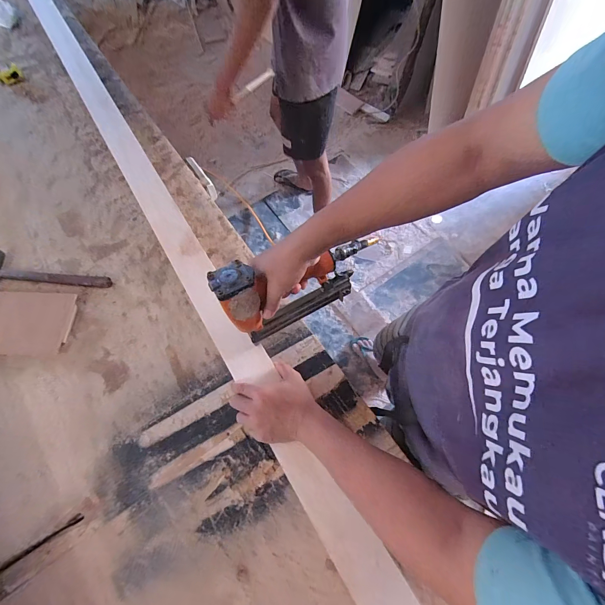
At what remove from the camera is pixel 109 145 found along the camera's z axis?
757 millimetres

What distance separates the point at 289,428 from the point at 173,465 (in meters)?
0.23

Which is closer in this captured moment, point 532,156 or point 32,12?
point 532,156

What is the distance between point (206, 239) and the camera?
706 mm

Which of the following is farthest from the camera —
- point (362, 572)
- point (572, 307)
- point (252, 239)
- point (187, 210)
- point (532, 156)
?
point (252, 239)

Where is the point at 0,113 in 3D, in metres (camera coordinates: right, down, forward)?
(-0.893, -0.559, 0.885)

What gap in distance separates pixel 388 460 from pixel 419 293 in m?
1.36

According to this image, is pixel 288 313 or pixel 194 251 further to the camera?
pixel 194 251

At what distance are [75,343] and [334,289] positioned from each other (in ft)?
1.74

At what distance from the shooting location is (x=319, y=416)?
446 mm

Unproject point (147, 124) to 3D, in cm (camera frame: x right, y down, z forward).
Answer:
(-45.3, -52.0, 87.2)

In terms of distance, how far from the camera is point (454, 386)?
0.31 metres

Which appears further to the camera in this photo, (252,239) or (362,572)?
(252,239)

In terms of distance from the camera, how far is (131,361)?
1.935ft

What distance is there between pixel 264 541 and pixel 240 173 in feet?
6.48

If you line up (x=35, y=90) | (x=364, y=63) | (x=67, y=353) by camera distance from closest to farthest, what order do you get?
1. (x=67, y=353)
2. (x=35, y=90)
3. (x=364, y=63)

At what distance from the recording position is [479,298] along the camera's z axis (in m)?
0.28

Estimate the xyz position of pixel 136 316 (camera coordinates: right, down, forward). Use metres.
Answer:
(-0.348, 0.029, 0.626)

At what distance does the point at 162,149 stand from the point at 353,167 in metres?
1.38

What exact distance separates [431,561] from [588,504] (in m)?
0.16

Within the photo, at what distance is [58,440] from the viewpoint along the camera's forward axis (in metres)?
0.54

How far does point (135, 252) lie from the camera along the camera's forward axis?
0.69 m

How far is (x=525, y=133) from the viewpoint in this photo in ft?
1.00
